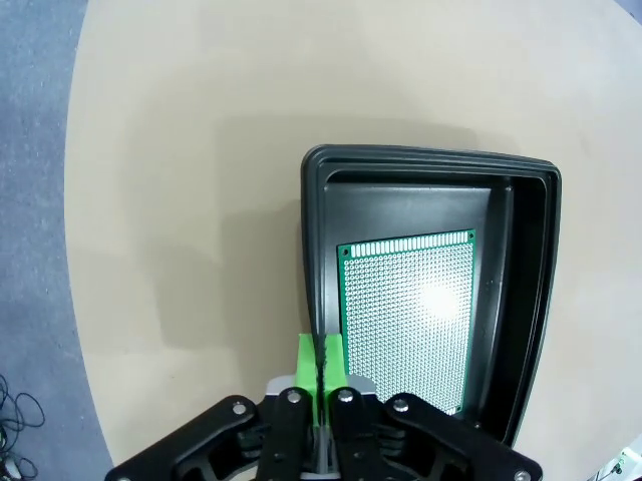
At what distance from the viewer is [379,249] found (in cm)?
15.9

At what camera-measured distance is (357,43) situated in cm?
16.4

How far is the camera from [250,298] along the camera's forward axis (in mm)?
167

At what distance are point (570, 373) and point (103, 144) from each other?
367 mm

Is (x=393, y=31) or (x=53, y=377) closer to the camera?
(x=393, y=31)

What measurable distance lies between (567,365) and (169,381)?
0.296 meters

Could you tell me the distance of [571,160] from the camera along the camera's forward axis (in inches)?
8.43

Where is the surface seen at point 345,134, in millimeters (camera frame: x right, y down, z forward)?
(12, -53, 169)

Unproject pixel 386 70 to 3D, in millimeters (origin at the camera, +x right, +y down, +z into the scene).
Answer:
(34, -90, 170)

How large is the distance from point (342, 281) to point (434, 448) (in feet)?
0.278

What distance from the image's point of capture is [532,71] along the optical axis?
0.643 ft

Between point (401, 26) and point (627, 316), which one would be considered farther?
point (627, 316)

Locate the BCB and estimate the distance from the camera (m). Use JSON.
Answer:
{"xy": [410, 321], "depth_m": 0.168}

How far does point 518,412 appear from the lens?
0.573ft

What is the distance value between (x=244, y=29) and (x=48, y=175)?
3.362 feet

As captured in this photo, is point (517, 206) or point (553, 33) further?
point (553, 33)

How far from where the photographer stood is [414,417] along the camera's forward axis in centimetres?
9.3

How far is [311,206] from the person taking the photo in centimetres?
12.3
